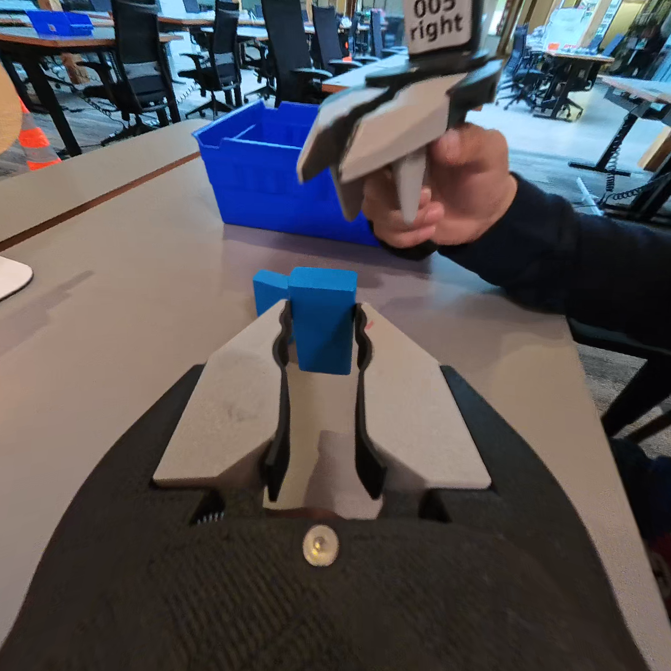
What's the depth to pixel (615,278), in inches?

about 11.6 inches

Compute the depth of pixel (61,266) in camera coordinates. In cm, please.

about 30.4 centimeters

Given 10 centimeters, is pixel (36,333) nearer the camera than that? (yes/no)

no

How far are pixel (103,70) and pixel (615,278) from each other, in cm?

about 323.0 centimeters

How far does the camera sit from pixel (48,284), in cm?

about 28.3 centimeters

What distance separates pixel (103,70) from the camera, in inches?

about 82.8 inches

